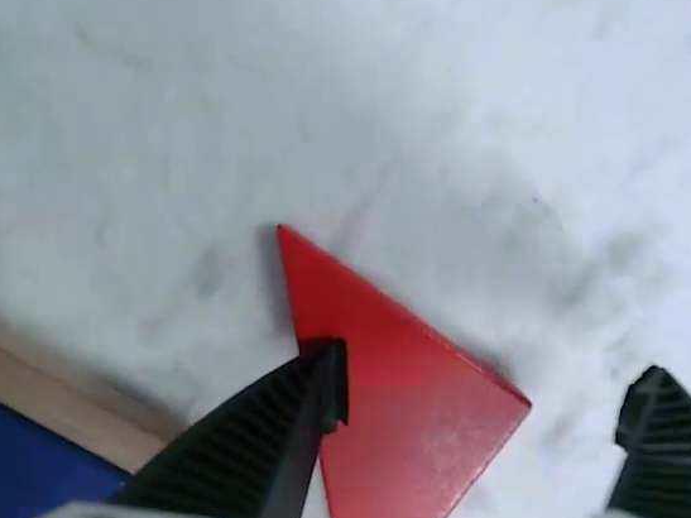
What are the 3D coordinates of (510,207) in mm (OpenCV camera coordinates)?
(37, -12, 127)

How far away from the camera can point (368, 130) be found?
12.1 centimetres

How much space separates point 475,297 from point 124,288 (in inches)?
3.04

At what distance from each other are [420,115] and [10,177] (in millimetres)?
84

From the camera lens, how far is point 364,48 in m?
0.118

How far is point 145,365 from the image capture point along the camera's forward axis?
0.127 metres

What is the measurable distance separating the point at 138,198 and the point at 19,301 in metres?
0.033

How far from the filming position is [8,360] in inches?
4.61

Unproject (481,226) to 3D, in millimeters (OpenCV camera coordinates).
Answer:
(31, -7, 127)

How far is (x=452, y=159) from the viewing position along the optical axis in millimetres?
124

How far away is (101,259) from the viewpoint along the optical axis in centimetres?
12.2

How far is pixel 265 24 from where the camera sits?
0.380 ft

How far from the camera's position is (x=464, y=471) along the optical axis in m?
0.129

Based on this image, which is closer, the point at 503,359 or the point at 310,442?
the point at 310,442

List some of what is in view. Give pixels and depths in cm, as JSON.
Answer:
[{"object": "square wooden tray", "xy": [58, 392], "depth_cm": 11.9}, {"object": "red triangle", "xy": [398, 430], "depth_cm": 12.6}, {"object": "counter", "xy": [524, 113], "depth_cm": 12.3}]

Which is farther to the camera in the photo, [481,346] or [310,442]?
[481,346]
